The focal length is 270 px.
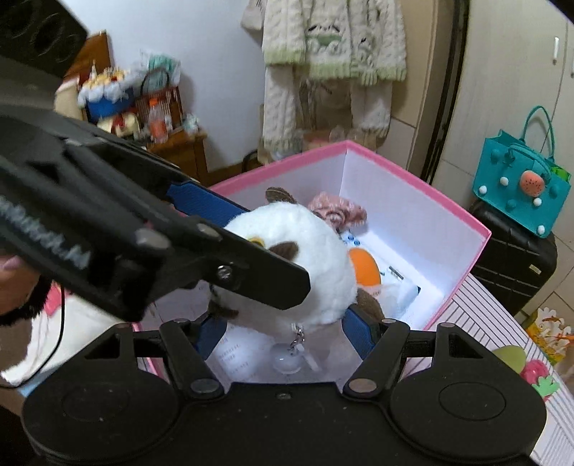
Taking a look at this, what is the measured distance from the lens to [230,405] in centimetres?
5.5

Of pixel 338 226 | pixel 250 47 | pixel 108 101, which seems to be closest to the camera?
pixel 338 226

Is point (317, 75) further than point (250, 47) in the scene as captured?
No

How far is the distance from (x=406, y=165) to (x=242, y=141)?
89.4 centimetres

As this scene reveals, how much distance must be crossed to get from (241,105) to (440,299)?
4.498ft

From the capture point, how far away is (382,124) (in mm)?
1012

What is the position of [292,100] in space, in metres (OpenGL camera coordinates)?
(0.032, 0.500, -0.808)

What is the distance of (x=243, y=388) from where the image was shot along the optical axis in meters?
0.062

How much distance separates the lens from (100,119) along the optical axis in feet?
2.555

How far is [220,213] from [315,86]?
1307mm

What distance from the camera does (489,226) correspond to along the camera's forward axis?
0.602m

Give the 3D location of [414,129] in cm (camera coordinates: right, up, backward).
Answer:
(55.5, 50.3, -94.8)

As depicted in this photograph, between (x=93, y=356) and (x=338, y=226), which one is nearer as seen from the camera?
(x=93, y=356)

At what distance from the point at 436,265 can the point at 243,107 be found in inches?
53.03

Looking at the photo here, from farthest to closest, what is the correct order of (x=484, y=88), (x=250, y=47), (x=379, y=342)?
(x=250, y=47) > (x=484, y=88) > (x=379, y=342)

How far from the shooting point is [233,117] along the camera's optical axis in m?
1.302

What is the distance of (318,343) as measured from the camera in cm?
23.7

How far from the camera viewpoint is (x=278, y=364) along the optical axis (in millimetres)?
223

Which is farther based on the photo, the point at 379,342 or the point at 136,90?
the point at 136,90

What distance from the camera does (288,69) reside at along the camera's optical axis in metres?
0.702

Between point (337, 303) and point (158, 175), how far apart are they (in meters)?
0.115

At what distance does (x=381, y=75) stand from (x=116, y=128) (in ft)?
3.329

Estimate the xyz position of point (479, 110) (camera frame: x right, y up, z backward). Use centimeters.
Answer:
(63.8, 44.8, -60.4)
